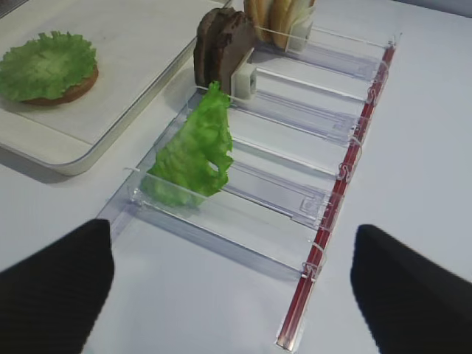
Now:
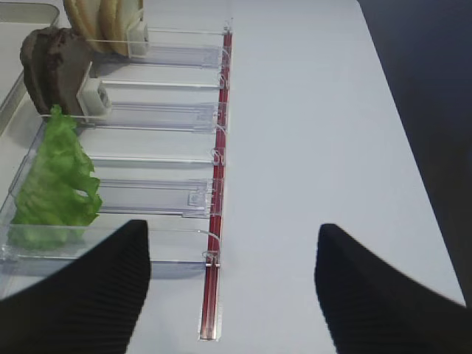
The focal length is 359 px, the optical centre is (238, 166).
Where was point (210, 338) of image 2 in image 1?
[286, 348]
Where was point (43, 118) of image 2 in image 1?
[197, 89]
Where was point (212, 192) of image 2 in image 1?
[328, 206]
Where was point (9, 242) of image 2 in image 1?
[140, 187]
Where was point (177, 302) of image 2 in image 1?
[264, 299]
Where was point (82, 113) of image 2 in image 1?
[230, 93]
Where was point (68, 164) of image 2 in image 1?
[211, 138]
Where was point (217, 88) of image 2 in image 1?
[363, 102]
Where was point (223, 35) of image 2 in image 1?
[385, 48]
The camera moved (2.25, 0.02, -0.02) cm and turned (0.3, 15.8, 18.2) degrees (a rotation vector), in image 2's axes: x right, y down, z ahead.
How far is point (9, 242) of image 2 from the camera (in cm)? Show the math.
Same point in image 1: (140, 187)
Lens distortion: small
Corrected for the turn = (140, 187) rotated by (-0.3, -15.8, -18.2) degrees = (37, 242)
Parallax in x = 37 - 9 = 28 px
Pixels from centre = 37 - 238 = -201 px
Depth = (focal length · move right - pixels from centre · move ahead) / parallax = (359 · 2.25 - (-201) · (-0.02)) / 28 = (807.75 - 4.02) / 28 = 803.73 / 28 = 28.7 cm
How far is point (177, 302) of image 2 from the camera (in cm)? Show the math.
Same point in image 1: (264, 299)
Lens distortion: small
Corrected for the turn = (264, 299) rotated by (-0.3, -15.8, -18.2) degrees = (207, 302)
Parallax in x = 207 - 177 = 30 px
Pixels from centre = 207 - 238 = -31 px
Depth = (focal length · move right - pixels from centre · move ahead) / parallax = (359 · 2.25 - (-31) · (-0.02)) / 30 = (807.75 - 0.62) / 30 = 807.13 / 30 = 26.9 cm
